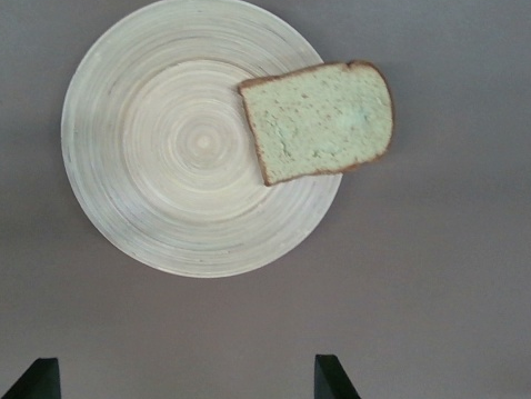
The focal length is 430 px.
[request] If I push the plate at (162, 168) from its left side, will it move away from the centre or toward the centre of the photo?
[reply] Toward the centre.
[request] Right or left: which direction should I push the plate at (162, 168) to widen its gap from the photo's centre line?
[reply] Left.
